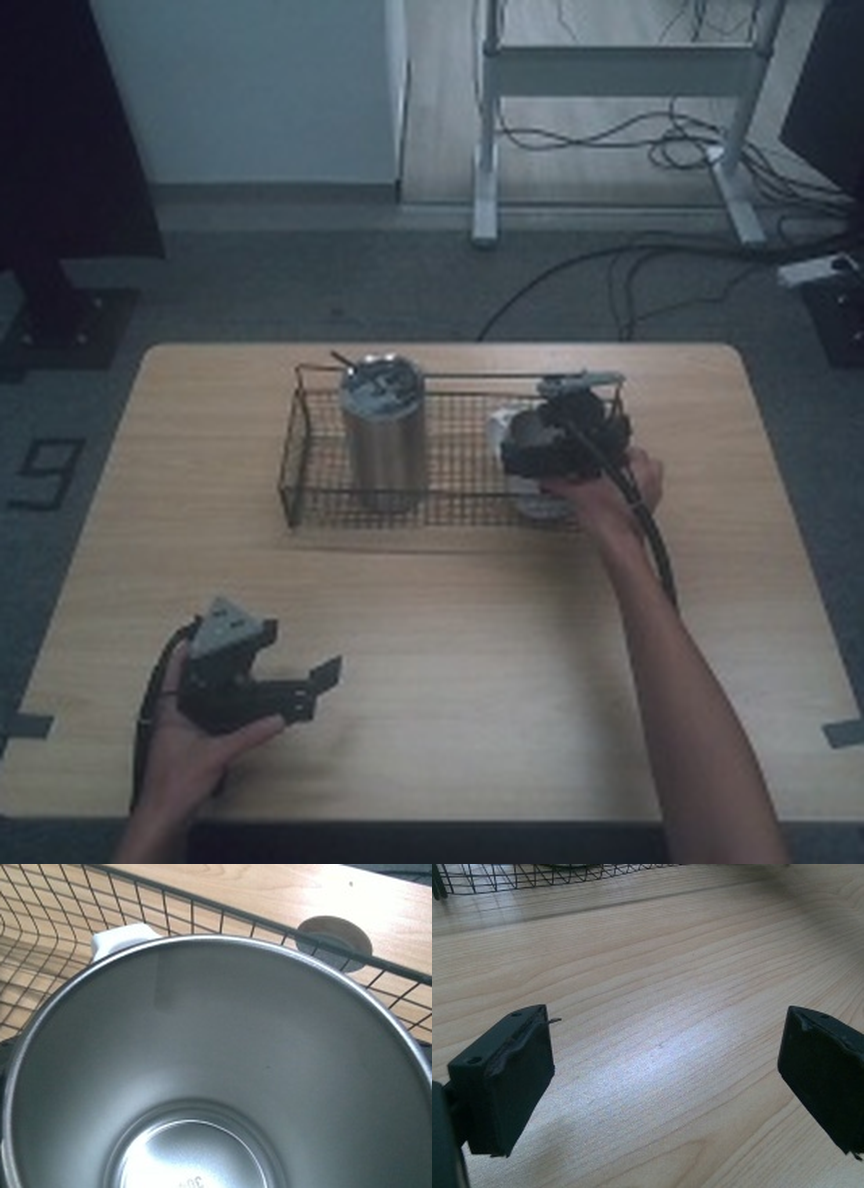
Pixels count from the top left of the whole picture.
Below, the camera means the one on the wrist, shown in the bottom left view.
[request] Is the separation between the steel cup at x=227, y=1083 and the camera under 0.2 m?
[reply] yes
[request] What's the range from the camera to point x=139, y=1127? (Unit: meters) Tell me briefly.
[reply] Depth: 0.107 m.
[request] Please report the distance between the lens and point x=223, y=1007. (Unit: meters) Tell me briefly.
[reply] About 0.093 m from the camera.
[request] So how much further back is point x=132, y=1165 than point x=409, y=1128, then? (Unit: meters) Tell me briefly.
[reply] My estimate is 0.029 m.
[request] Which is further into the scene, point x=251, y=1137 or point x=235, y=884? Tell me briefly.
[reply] Point x=235, y=884 is the farther one.
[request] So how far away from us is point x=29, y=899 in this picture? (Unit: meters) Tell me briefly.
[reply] Estimated at 0.239 m.
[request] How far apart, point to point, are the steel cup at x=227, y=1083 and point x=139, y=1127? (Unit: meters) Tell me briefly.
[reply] Somewhere around 0.030 m.
